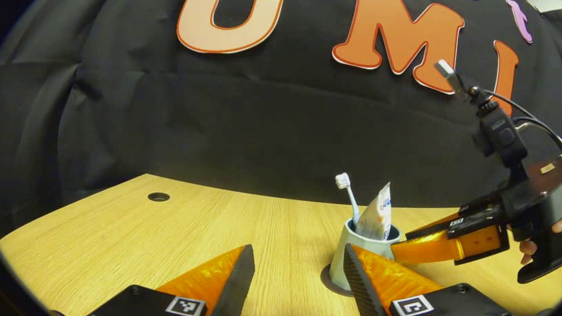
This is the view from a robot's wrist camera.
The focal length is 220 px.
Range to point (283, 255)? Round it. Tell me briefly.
Relative to the camera, point (283, 255) sits at a depth of 36 cm.
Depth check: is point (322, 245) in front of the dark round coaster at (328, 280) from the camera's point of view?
Nope.
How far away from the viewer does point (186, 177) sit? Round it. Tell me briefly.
The distance between the lens and point (186, 177) is 59 cm.
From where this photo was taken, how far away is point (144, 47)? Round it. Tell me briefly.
Point (144, 47) lies at roughly 43 cm from the camera.
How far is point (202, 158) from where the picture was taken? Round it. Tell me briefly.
The distance between the lens and point (202, 158) is 56 cm.
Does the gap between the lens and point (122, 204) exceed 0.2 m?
Yep.
